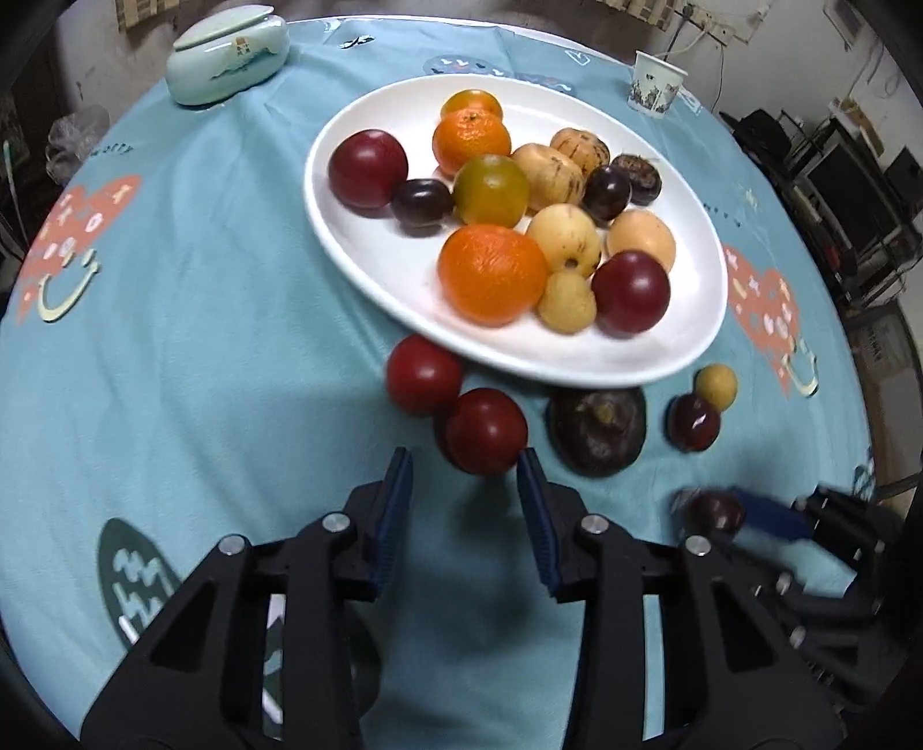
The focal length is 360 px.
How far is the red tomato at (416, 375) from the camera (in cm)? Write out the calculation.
Actual size: about 2.9 cm
Edges: (388, 360), (456, 397)
Size in pixels = sqrt((456 - 388)^2 + (397 - 360)^2) = 77 px
Distance from the camera = focal length * actual size / size in pixels = 360 * 2.9 / 77 = 13.6 cm
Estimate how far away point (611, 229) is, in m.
0.175
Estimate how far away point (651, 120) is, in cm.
31.0
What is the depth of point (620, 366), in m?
0.142
